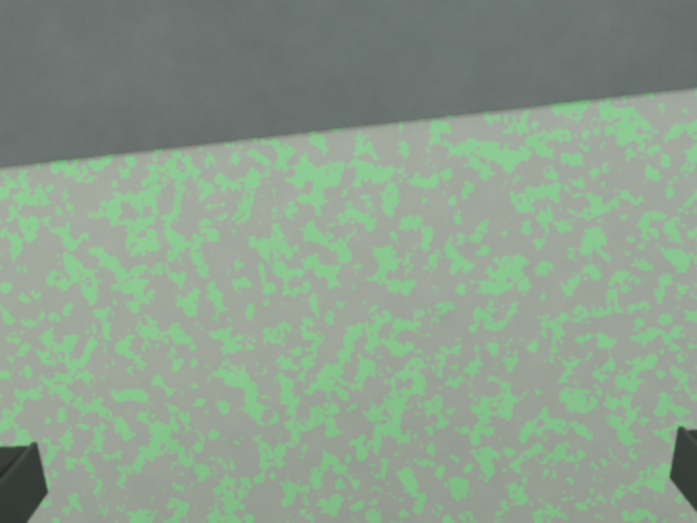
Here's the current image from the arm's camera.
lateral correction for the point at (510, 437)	right
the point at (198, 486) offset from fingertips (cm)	left: 4.2, then down: 5.4, then forward: 6.0
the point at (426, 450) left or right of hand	right
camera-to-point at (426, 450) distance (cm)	15.7
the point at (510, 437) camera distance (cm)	15.5
